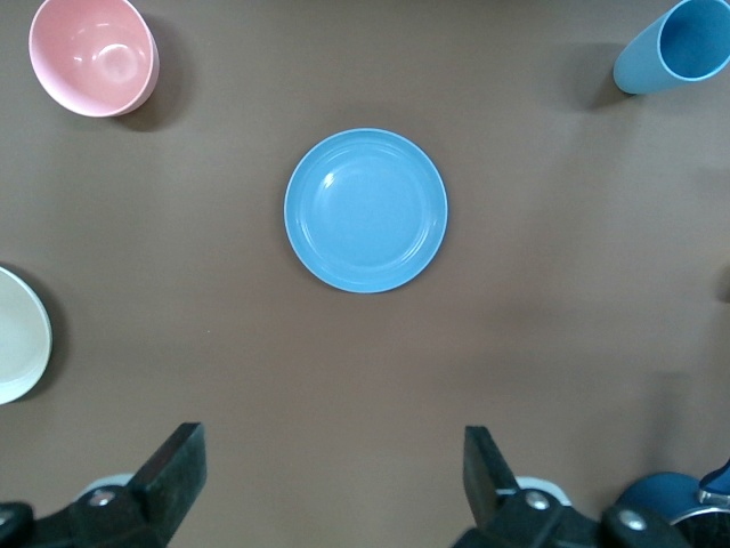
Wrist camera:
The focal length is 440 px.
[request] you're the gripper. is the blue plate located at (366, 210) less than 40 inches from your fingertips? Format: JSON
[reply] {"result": true}
